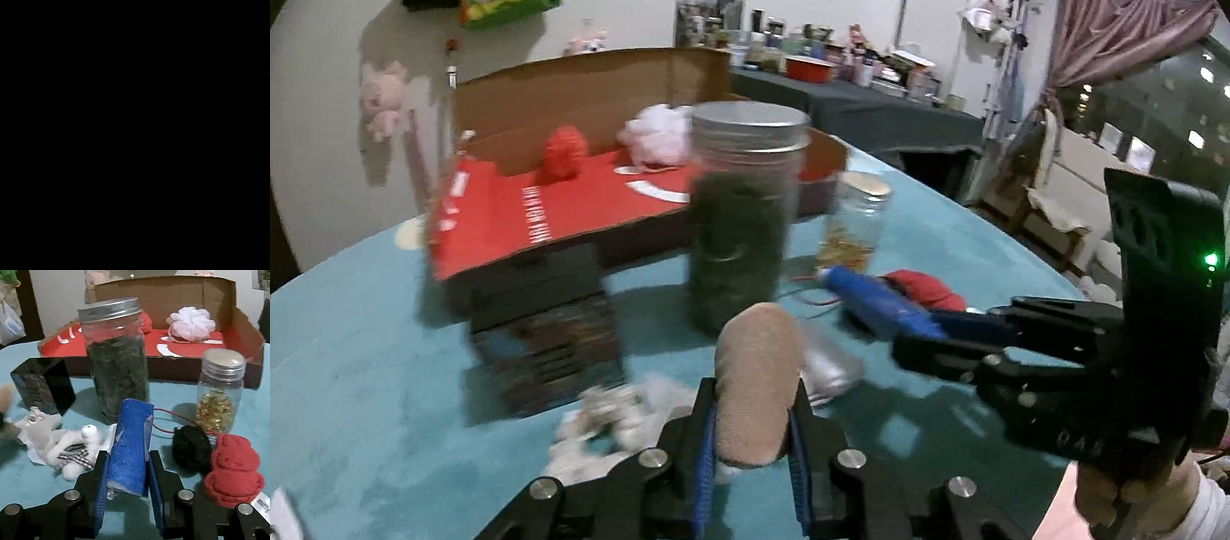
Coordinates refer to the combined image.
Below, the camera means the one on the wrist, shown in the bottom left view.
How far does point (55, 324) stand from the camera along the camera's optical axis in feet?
5.055

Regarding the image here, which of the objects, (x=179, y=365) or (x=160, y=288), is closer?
(x=179, y=365)

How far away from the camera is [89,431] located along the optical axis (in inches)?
7.14

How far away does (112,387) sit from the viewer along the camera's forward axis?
17.8cm

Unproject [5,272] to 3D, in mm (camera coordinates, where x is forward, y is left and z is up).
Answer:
(950, 918, 962)

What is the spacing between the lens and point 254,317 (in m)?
1.058

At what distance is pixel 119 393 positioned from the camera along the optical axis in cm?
18.1

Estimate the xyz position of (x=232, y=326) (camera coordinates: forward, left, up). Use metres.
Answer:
(0.387, -0.223, 0.179)

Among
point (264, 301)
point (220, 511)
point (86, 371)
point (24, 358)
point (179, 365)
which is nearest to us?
point (220, 511)

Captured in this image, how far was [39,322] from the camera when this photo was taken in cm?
153.8

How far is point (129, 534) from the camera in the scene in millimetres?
116

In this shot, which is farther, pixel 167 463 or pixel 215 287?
pixel 215 287

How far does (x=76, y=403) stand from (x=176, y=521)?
0.214 m

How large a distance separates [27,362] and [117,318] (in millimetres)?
153

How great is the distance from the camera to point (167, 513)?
0.220 feet

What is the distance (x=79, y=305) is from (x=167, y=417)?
1487mm

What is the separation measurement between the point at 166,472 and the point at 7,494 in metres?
0.153
